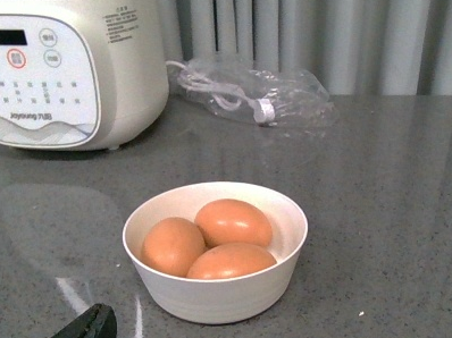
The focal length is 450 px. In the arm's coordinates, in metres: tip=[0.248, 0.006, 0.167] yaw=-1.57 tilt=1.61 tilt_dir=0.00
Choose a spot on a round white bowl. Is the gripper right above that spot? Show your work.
Round white bowl: pixel (216, 293)
Spot straight below the gripper: below the image
Gap right in the image ~ -0.032 m
Gap up in the image ~ 0.124 m
Image right, in the arm's axes = (cos(yaw), sin(yaw)) = (cos(-1.57), sin(-1.57)) = (0.001, -1.000)
Image up, in the arm's axes = (-sin(yaw), cos(yaw)) = (1.000, 0.001)
Move = gap right * image right + gap up * image up = -0.032 * (0.001, -1.000) + 0.124 * (1.000, 0.001) = (0.124, 0.032) m
Goal = tip + move = (0.248, 0.006) + (0.124, 0.032) = (0.372, 0.038) m
Length of the move = sqrt(0.124**2 + 0.032**2) = 0.128 m
Lined up (within 0.02 m)? 0.128 >= 0.02, so no
